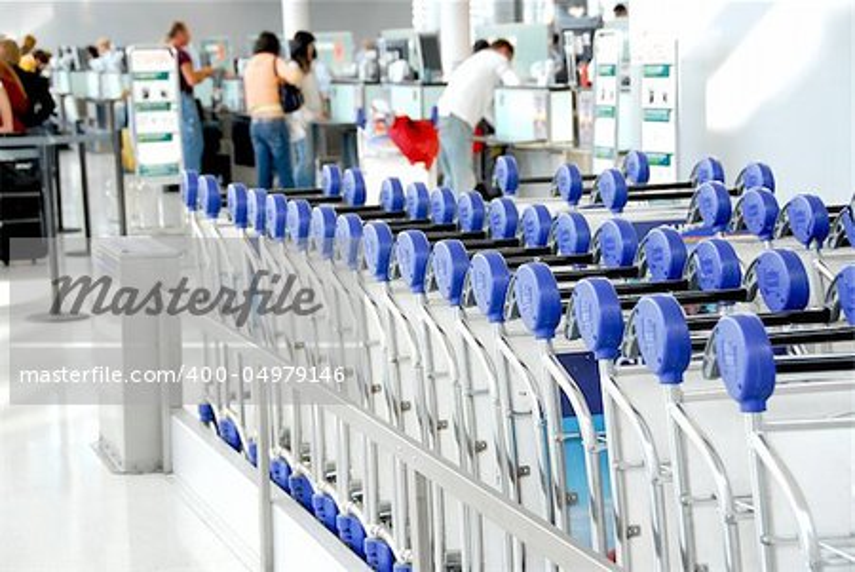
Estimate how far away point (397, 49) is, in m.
16.641
